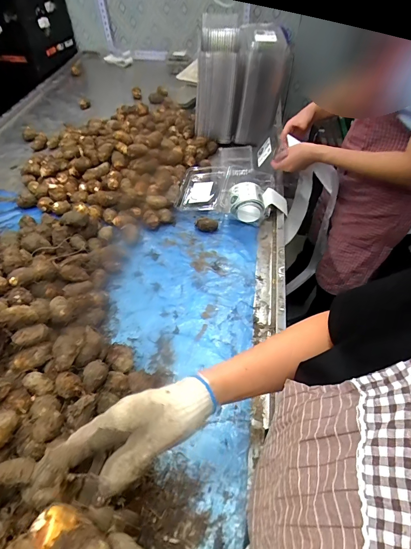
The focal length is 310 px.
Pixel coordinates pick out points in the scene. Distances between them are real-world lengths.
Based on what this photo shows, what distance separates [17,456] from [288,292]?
3.655ft

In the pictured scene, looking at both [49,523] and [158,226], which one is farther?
[158,226]

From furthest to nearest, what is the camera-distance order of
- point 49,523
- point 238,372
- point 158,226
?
point 158,226
point 238,372
point 49,523

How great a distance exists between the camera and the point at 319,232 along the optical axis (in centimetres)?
107.1

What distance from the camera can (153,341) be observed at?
627 mm

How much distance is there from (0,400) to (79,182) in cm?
63.8

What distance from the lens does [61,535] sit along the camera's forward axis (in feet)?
0.80

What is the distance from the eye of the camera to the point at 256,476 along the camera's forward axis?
36.0 cm

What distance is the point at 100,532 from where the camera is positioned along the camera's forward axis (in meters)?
0.27

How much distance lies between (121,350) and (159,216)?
37.0 centimetres

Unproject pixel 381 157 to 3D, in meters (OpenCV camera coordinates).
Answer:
(0.379, -0.252, 0.669)

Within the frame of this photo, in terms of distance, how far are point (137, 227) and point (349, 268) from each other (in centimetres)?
62.8

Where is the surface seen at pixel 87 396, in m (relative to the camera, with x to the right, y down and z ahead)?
(-0.189, 0.195, 0.498)

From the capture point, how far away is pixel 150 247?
766 mm

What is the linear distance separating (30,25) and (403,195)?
1.55 m

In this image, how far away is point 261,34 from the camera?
2.723 ft

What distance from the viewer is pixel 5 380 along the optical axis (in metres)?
0.50

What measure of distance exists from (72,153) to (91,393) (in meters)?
0.70

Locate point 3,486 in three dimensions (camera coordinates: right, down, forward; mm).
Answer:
(-278, 291, 428)

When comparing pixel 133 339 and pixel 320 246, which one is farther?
pixel 320 246

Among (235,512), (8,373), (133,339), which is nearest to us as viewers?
(235,512)

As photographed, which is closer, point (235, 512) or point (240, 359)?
point (240, 359)

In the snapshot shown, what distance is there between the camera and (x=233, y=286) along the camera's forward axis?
70.9 cm
